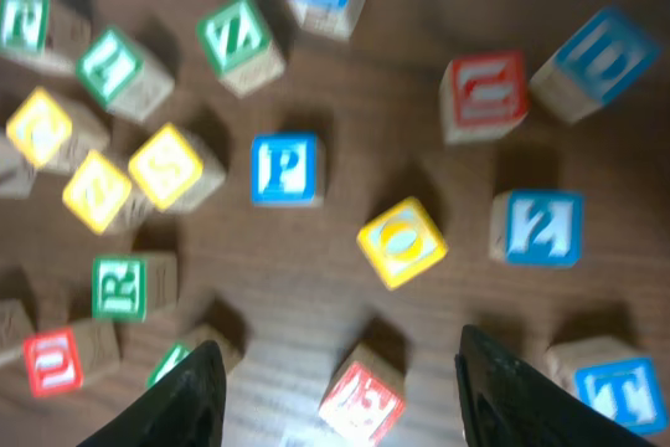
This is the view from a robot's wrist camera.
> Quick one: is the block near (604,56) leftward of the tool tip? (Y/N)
N.
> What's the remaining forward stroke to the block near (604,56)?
10.9 cm.
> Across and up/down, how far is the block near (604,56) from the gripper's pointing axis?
11.5 cm right; 6.5 cm up.
